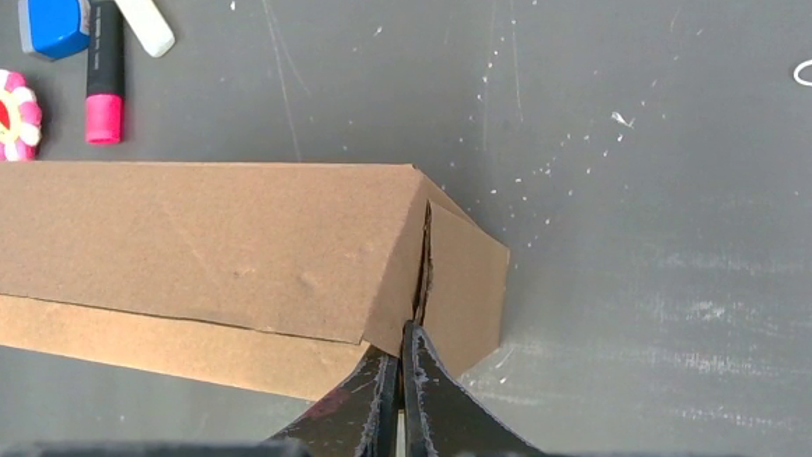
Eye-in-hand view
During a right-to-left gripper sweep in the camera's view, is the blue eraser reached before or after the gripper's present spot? After
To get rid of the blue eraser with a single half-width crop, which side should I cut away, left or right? Left
